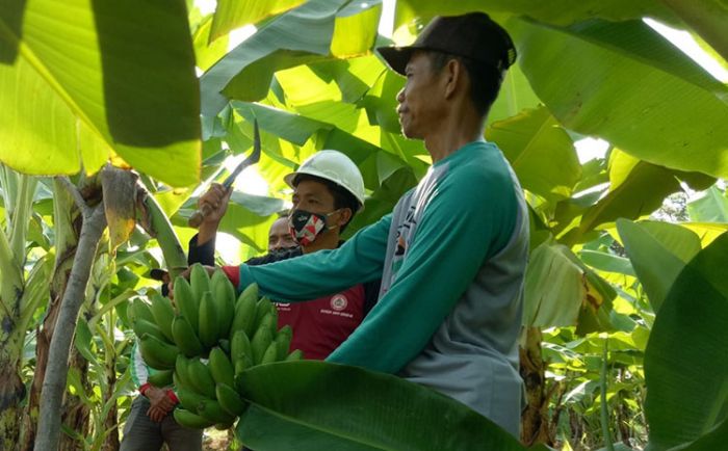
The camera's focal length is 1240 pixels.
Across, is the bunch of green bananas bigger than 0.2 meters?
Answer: yes
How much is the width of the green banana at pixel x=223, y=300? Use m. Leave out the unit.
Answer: 0.04
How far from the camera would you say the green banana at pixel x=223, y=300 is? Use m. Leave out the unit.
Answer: 2.66
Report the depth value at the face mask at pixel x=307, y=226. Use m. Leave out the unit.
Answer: 3.59
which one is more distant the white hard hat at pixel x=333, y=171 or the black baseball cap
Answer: white hard hat
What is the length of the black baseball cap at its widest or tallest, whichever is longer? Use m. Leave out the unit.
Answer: 0.30
